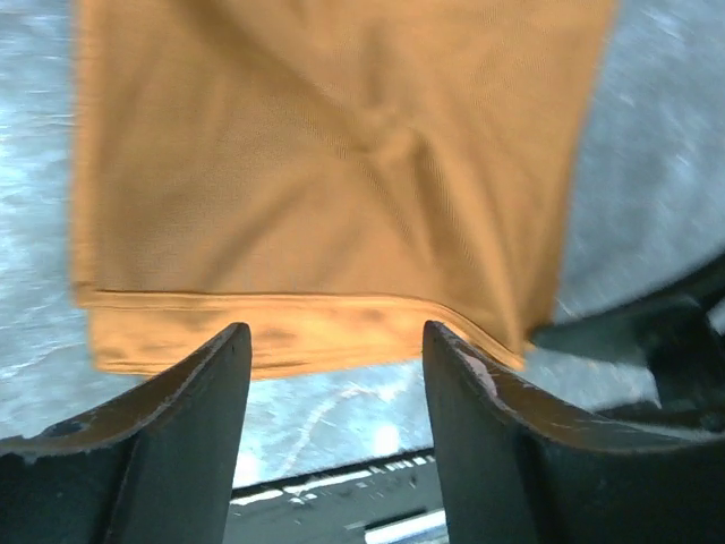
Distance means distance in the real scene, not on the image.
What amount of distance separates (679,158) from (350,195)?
0.258 m

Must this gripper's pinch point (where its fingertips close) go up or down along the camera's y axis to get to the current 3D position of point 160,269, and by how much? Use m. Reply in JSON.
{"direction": "up", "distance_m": 0.020}

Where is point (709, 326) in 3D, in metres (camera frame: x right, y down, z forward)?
(0.185, 0.029, 0.268)

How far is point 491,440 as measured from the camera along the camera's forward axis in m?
0.084

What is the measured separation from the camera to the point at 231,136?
0.672 feet

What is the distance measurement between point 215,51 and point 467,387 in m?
0.166

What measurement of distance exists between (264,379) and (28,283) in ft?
0.369

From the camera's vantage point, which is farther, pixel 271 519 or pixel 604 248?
pixel 604 248

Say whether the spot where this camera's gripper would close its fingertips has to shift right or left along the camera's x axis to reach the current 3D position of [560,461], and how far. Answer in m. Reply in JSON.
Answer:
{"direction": "right", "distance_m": 0.032}

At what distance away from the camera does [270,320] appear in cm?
23.7

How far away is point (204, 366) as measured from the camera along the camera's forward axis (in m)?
0.104

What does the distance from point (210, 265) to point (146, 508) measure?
0.157m

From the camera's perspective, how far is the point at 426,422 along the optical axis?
0.307m

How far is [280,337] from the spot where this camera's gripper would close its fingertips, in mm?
99

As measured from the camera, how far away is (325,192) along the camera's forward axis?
0.231 meters

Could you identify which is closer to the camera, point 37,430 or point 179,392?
point 179,392

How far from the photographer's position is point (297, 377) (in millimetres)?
254

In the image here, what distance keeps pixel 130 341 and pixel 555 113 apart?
250 mm

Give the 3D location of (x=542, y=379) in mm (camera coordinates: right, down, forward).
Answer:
(126, 75, 349)

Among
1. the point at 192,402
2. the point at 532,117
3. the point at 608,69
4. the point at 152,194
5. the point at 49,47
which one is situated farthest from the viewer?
the point at 608,69

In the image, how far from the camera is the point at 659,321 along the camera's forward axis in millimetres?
276

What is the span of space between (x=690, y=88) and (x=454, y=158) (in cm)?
20.5

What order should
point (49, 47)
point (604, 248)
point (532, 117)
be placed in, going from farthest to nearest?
point (604, 248), point (532, 117), point (49, 47)

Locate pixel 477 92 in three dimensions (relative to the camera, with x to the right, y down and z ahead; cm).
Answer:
(5.8, -9.1, 25.1)

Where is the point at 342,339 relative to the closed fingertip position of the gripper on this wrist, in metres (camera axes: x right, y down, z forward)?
(-0.002, 0.016, 0.109)

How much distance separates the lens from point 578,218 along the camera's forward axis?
0.319m
